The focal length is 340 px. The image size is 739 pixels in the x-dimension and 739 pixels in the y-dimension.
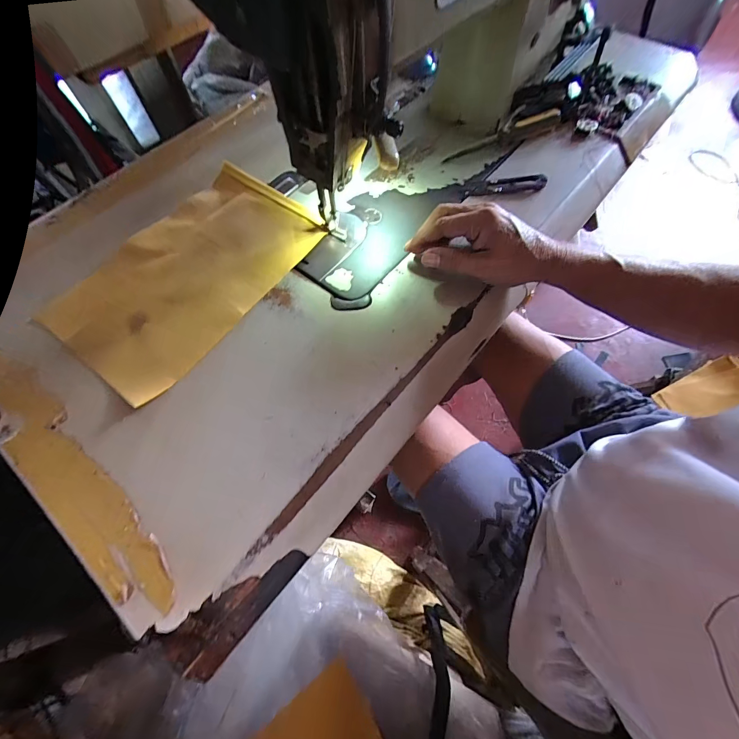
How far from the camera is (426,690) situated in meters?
0.536

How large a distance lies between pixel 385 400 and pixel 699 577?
0.235m

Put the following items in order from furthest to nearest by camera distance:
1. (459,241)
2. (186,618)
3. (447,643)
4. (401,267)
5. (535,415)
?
(447,643) > (535,415) > (401,267) > (459,241) > (186,618)

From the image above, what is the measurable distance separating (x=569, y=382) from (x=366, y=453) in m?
0.334

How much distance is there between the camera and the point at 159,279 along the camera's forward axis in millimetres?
381

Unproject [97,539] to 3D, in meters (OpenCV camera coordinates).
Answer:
(-0.214, 0.134, 0.271)

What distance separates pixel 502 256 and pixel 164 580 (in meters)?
0.391

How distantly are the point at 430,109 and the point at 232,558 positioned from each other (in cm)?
62.9

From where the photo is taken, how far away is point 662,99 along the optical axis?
20.12 inches

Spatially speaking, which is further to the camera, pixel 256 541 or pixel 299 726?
pixel 299 726

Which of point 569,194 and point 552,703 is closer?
point 552,703

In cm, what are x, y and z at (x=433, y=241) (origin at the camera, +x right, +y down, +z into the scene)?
(6.6, -13.1, 35.2)

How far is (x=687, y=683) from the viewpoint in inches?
7.78

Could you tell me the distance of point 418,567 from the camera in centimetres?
81.1

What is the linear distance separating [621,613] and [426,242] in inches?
13.74

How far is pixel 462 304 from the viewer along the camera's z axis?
0.365 meters

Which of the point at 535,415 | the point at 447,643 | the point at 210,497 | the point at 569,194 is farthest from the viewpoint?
the point at 447,643

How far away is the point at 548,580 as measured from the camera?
1.159 feet

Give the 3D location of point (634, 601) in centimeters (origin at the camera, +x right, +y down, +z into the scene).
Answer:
(18.4, 16.2, 23.9)

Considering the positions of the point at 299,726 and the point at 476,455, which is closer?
the point at 476,455

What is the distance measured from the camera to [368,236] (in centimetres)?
40.0

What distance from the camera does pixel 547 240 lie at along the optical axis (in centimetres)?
33.3

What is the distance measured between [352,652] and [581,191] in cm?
75.3
